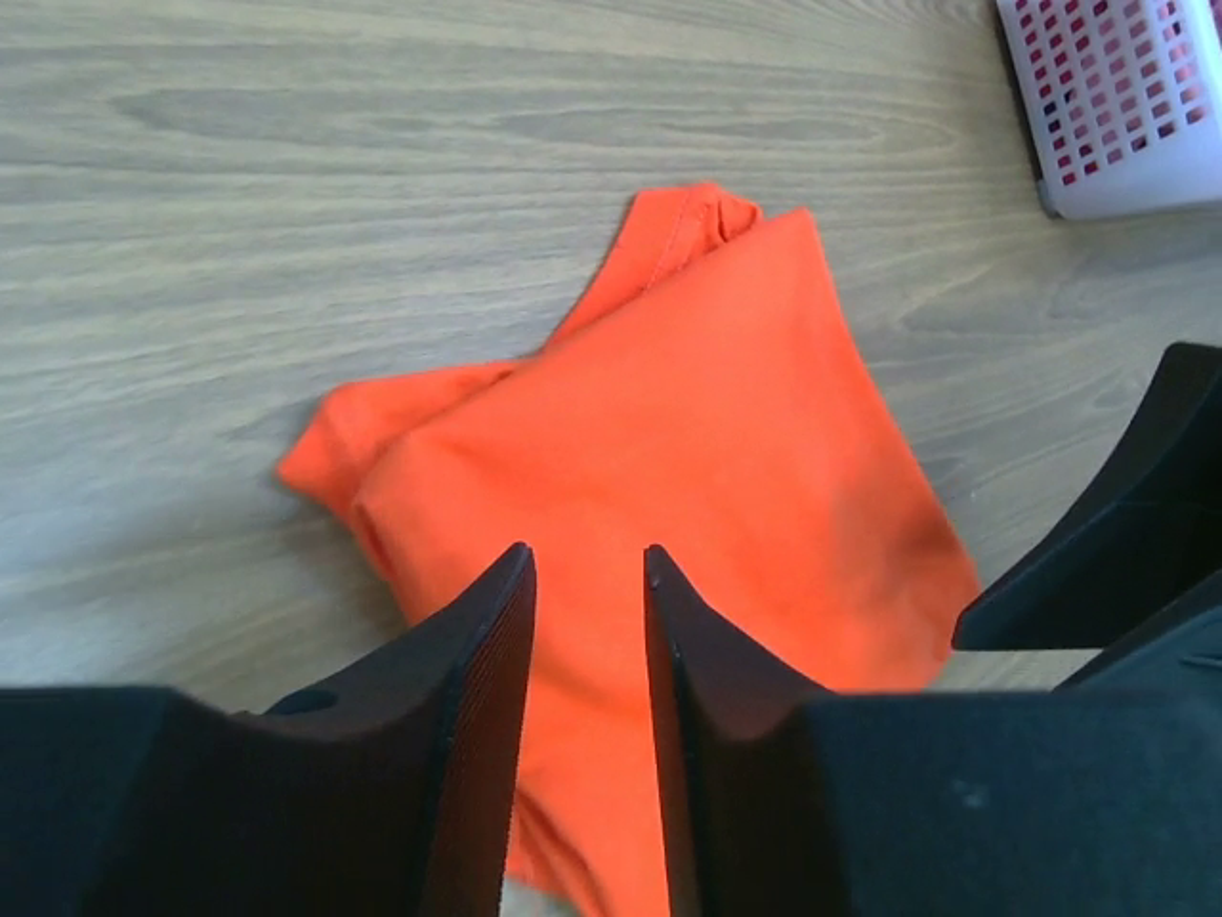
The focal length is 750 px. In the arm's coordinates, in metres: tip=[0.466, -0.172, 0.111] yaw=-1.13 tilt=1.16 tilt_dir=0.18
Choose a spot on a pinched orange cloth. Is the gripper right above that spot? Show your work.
Pinched orange cloth: at (701, 415)
Where the gripper would land: (440, 576)
Error right in the picture ≈ 0.077 m
Error up in the picture ≈ 0.052 m
Picture right, in the arm's axes = (cos(yaw), sin(yaw)) = (cos(-1.13), sin(-1.13)) = (0.427, -0.904)
Picture up, in the arm's axes = (-sin(yaw), cos(yaw)) = (0.904, 0.427)
Move = error right · picture right + error up · picture up = 0.077 · (0.427, -0.904) + 0.052 · (0.904, 0.427) = (0.080, -0.047) m
Target = tip + move = (0.466, -0.172) + (0.080, -0.047) = (0.546, -0.219) m
Distance to move = √(0.080² + (-0.047)²) = 0.093 m
Lined up (within 0.02 m)? 0.093 ≥ 0.02, so no
